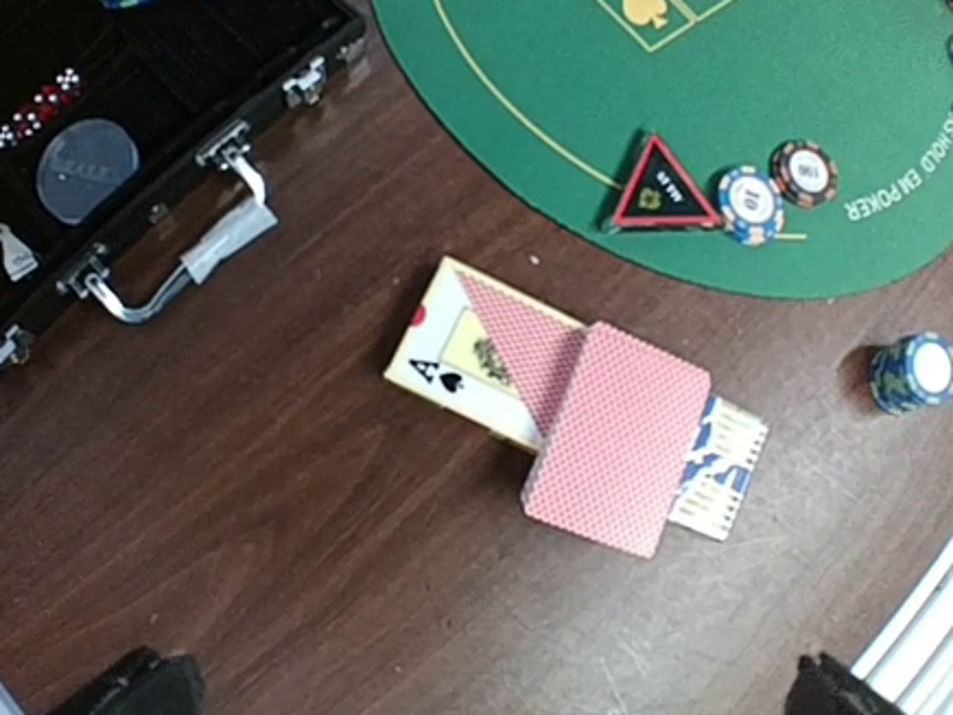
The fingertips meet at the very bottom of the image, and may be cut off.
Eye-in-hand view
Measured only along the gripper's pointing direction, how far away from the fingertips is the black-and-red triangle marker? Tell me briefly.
Roughly 310mm.
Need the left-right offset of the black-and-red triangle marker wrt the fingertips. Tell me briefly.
Maybe 95mm right.
